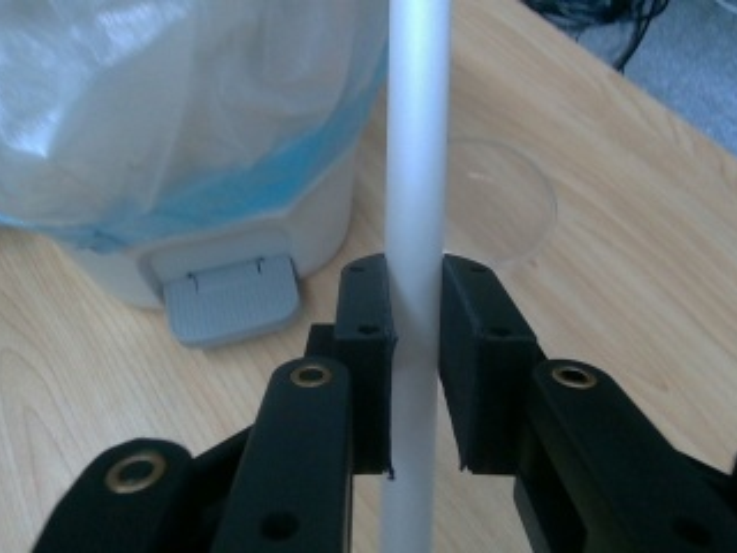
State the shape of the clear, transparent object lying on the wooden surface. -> Round and flat, like a disc.
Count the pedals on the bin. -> There is one pedal on the bin.
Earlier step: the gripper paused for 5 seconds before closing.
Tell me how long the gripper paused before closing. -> The gripper paused for 5 seconds.
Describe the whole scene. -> A black two-fingered gripper is in front of a light wood-grain surface, with a long white rod between its jaws. To the left is a pale bin with a grey pedal and a translucent, blue-edged liner. A clear round object lies on the surface behind the rod, and dark cables are visible at the top right.
In terms of distance from the camera, does the point at (247, 245) exceed the white rod at (413, 139)? Format: JSON -> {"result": true}
